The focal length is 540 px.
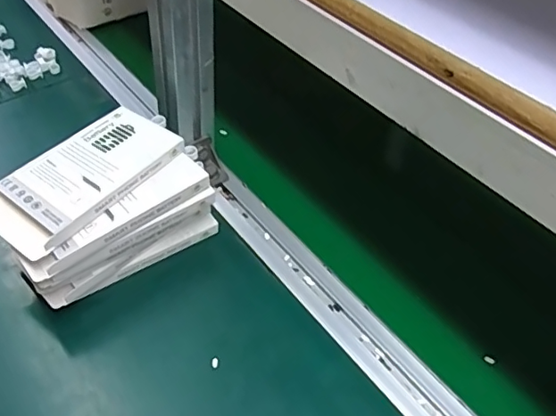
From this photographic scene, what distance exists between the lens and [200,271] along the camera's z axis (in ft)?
1.488

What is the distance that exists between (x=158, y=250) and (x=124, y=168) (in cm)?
7.8

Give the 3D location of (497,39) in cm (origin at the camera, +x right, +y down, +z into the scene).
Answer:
(24.6, -19.2, 63.4)

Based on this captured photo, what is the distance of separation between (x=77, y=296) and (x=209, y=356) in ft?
0.374

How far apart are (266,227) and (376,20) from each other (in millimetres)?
238

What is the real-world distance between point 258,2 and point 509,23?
317 millimetres

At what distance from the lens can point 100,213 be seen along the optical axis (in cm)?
38.8

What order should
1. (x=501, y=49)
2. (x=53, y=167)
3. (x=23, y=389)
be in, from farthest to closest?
(x=501, y=49)
(x=53, y=167)
(x=23, y=389)

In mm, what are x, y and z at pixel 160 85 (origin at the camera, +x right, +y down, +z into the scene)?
(-107, -110, 473)

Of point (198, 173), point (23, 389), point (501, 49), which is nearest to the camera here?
point (23, 389)

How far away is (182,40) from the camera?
42.6 cm

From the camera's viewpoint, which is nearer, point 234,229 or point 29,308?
point 29,308

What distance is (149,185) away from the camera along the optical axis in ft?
1.377

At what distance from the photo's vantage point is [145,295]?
1.426 feet

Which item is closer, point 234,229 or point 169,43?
point 169,43

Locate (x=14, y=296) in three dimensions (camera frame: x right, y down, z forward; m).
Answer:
(-0.212, 0.071, 0.415)

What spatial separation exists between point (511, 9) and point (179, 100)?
38.5 cm

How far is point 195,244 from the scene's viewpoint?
466 millimetres

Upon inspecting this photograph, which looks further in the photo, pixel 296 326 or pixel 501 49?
pixel 501 49

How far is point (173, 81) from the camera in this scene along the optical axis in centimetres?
44.9

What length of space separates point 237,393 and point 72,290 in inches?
5.76

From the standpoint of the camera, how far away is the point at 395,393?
40.0 cm

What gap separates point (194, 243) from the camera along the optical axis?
46.5 centimetres
